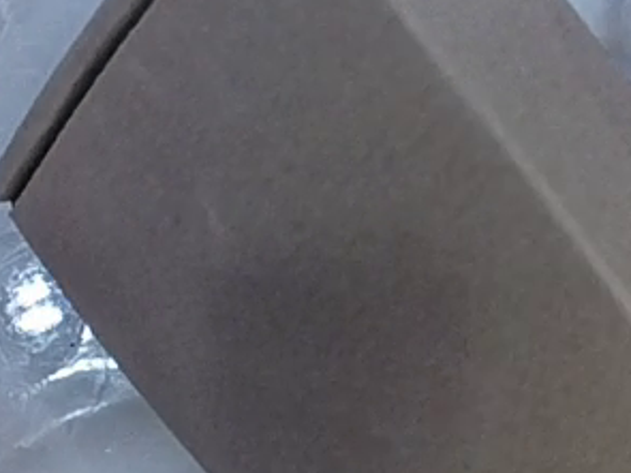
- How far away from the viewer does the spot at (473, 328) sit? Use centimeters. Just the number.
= 9.2
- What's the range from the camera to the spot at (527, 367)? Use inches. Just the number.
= 3.6
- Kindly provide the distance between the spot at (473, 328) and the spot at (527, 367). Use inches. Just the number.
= 0.3
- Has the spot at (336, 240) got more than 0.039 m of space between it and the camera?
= yes
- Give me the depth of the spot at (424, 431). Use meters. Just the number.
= 0.100
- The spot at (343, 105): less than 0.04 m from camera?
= no
